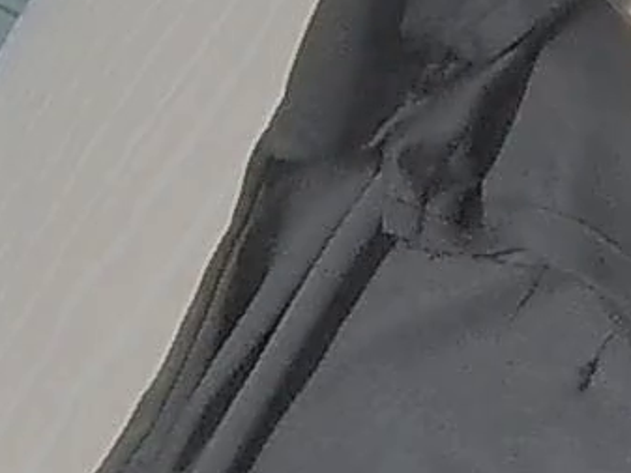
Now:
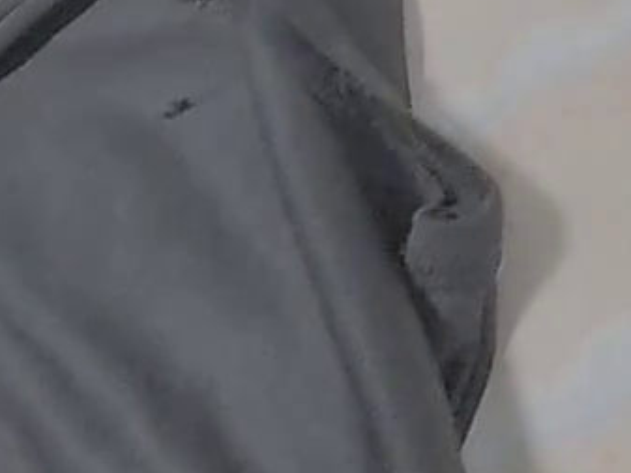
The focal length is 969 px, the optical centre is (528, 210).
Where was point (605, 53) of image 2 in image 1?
out of view
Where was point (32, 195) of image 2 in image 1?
out of view
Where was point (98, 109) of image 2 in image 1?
[470, 401]
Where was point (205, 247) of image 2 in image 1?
out of view
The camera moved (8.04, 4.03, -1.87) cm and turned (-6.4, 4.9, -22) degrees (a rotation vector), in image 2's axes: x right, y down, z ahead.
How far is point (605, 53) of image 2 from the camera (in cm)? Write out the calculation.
Same point in image 1: out of view, so can't triangulate
Estimated depth ≈ 19.6 cm
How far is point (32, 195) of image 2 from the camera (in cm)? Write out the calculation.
Same point in image 1: out of view, so can't triangulate
Estimated depth ≈ 27.1 cm
